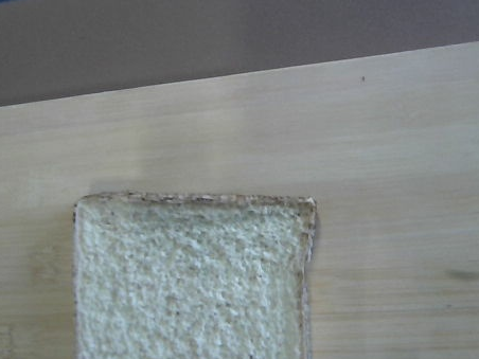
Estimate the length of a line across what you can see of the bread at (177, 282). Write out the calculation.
Actual size ≈ 10.7 cm
Opposite edges: (74, 282), (304, 282)
Apparent size = 304 - 74 = 230 px
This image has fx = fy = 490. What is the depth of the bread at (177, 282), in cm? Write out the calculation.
Depth = focal length * actual size / apparent size = 490 * 10.7 / 230 = 22.8 cm
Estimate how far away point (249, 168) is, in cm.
22.9
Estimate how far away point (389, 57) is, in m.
0.223
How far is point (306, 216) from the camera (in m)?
0.215
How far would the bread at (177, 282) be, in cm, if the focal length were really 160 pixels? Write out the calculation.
Depth = focal length * actual size / apparent size = 160 * 10.7 / 230 = 7.4 cm
